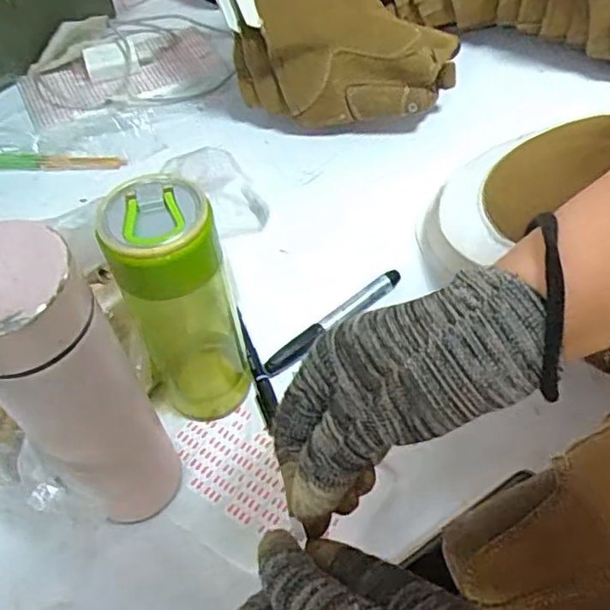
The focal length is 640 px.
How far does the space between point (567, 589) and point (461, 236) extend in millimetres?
263

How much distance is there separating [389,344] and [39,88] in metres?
0.66

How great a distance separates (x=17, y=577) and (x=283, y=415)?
250 mm

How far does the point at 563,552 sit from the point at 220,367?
0.26 meters

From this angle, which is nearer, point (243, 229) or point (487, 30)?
point (243, 229)

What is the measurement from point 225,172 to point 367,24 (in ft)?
1.10

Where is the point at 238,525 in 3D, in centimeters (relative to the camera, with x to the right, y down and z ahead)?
(-4.4, 14.6, 42.5)

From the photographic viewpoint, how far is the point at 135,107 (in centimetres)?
69.9

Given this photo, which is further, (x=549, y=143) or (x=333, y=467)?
(x=549, y=143)

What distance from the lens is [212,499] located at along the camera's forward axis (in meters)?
0.44

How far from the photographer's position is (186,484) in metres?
0.45

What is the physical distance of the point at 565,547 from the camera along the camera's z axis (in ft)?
1.07

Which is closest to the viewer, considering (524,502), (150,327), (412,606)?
(412,606)

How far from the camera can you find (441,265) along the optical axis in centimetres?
54.5

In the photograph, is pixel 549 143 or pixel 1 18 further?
pixel 1 18

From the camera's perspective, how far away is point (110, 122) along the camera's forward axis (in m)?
0.68

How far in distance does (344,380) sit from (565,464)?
163mm

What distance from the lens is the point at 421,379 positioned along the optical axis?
0.793 ft

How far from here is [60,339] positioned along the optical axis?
27.2 centimetres

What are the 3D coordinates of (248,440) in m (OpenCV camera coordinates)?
(-0.041, 0.098, 0.466)

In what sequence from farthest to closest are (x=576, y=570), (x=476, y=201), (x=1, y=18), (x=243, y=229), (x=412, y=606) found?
(x=1, y=18) → (x=476, y=201) → (x=243, y=229) → (x=576, y=570) → (x=412, y=606)

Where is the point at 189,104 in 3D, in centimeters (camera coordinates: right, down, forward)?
(-12.9, -22.5, 71.9)

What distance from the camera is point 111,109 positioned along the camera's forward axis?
0.69 metres
